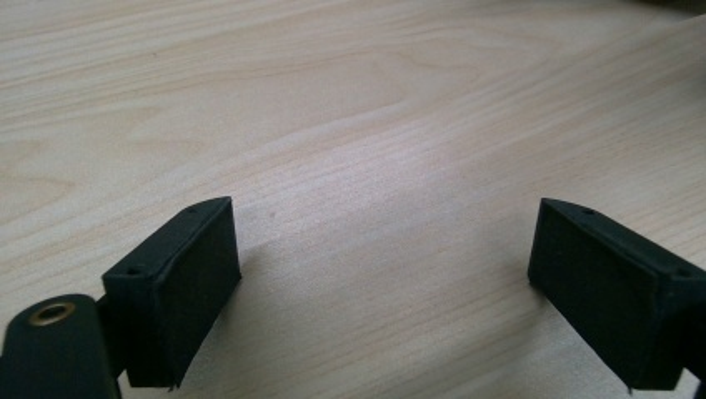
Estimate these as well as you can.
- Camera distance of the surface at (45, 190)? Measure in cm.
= 10
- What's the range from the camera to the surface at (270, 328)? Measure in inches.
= 3
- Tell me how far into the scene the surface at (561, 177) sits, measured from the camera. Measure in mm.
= 110
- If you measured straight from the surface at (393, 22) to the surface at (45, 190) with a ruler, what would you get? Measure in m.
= 0.13
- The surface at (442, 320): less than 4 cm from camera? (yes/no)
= No
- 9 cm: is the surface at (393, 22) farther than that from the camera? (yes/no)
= Yes
